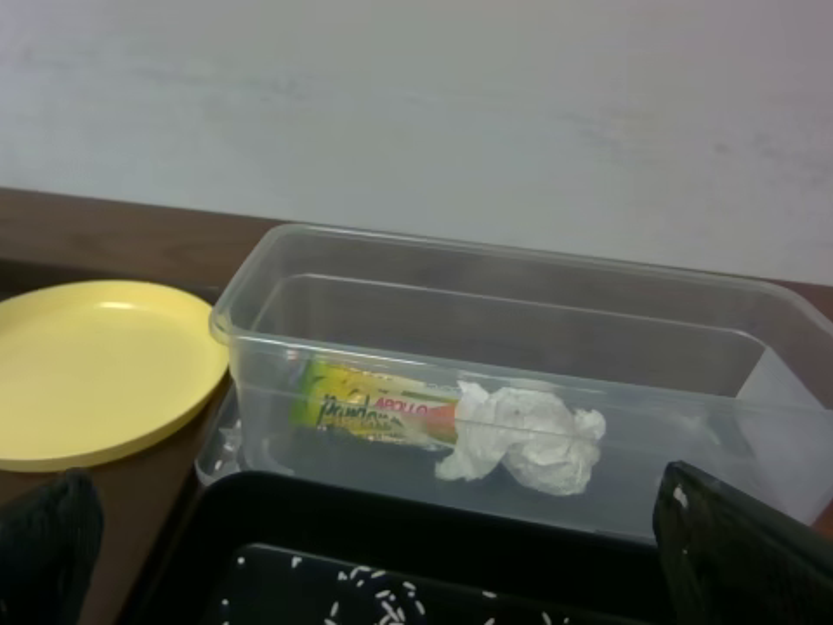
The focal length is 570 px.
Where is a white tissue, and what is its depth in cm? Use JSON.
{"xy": [519, 431], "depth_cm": 26.0}
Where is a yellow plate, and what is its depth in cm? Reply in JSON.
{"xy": [77, 372], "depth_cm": 36.5}
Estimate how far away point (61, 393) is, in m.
0.348
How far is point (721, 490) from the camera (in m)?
0.080
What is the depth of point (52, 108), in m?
0.595
